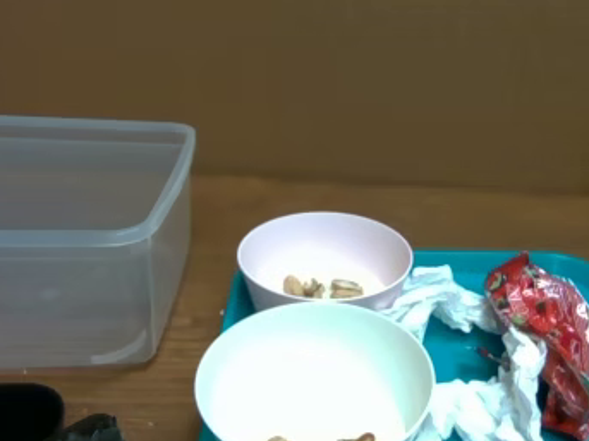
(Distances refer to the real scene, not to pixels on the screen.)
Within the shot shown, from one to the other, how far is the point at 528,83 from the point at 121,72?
0.40 meters

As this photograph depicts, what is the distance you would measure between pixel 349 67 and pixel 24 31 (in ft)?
0.98

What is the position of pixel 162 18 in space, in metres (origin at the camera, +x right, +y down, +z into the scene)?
(-0.119, -0.187, 0.555)

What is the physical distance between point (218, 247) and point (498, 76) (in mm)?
327

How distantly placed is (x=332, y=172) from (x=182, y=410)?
13.54 inches

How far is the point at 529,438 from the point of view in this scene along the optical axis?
0.26 m

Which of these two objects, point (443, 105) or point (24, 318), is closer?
point (24, 318)

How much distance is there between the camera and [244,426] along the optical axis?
0.28 meters

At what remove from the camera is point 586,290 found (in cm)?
41.6

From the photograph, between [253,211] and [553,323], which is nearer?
[553,323]

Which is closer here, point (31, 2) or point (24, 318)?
point (24, 318)

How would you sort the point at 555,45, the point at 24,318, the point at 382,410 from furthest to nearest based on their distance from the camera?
the point at 555,45 > the point at 24,318 > the point at 382,410

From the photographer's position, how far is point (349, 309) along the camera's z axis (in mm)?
319

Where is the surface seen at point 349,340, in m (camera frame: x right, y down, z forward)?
(0.032, 0.069, 0.319)

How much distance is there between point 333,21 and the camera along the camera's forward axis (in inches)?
21.32

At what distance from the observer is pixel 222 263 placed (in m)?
0.46

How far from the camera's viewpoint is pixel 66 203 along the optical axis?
48.3cm

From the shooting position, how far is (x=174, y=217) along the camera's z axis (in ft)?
1.19

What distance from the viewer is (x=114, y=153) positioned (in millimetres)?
461

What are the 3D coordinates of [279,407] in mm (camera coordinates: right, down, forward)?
(-8, 101, 302)

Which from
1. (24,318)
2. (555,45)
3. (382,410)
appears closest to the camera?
(382,410)

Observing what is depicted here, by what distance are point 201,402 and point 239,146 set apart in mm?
380

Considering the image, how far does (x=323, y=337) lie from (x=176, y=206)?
0.12 meters
